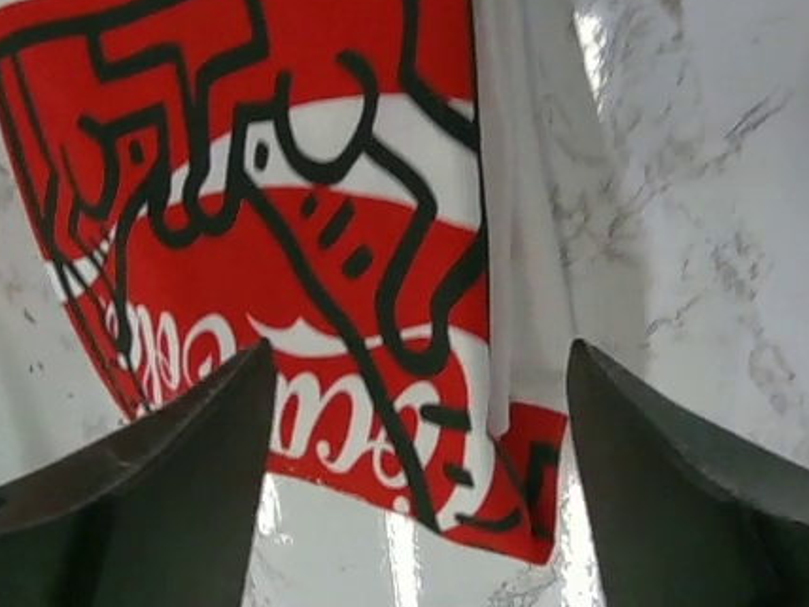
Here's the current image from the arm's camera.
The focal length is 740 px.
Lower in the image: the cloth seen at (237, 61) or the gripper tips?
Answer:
the gripper tips
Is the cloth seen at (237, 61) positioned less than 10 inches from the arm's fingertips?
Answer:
yes
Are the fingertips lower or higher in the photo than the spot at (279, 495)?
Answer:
higher
